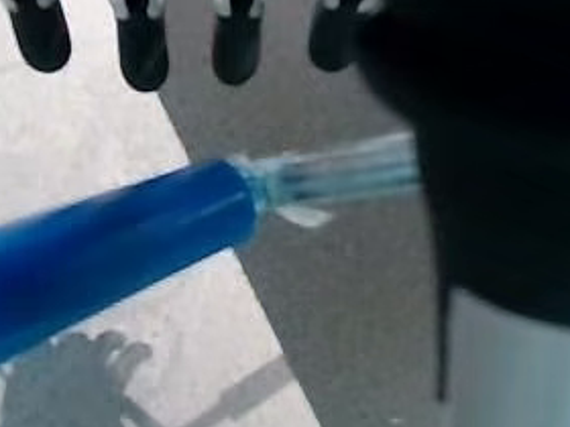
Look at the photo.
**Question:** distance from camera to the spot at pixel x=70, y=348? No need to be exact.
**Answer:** Around 17 inches

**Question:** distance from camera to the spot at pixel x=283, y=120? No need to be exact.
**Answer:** Around 23 inches

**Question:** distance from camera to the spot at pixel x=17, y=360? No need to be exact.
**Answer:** Around 16 inches

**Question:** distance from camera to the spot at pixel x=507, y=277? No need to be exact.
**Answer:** Around 4 inches

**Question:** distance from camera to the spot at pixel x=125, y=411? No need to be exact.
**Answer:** Around 17 inches

